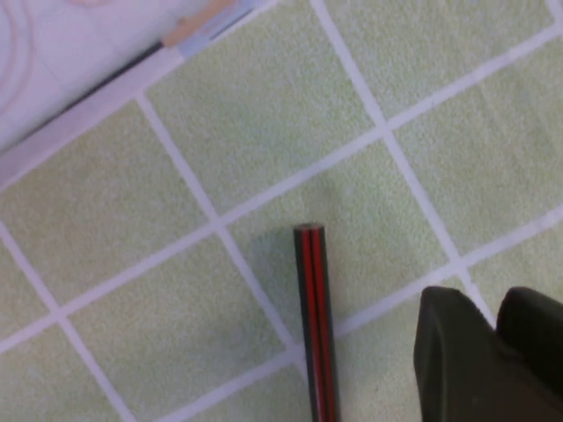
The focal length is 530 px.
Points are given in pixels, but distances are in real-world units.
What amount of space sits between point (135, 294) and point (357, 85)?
0.251 feet

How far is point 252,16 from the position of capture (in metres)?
0.126

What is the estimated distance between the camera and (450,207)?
132 millimetres

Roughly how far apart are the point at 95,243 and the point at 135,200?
0.015 m

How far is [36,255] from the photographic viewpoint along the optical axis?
13.6 centimetres

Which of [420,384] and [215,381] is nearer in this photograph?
[420,384]

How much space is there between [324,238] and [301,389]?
0.042m

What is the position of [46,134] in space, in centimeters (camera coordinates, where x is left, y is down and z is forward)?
(5.4, -2.0, 12.8)

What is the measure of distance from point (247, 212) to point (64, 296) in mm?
52

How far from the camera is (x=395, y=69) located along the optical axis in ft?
0.418

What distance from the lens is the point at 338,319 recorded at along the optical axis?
0.137 m

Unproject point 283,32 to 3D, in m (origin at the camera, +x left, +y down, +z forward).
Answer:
(-0.002, -0.044, 0.127)

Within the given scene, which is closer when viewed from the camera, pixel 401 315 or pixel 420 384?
pixel 420 384

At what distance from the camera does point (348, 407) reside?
5.55 inches

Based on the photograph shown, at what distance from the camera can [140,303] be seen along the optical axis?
138 millimetres

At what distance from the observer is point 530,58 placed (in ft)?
0.415

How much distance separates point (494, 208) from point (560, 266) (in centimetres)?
2.2

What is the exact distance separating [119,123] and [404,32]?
71mm

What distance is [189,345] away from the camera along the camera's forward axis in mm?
139

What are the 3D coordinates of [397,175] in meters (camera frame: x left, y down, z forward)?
(-0.030, -0.011, 0.131)
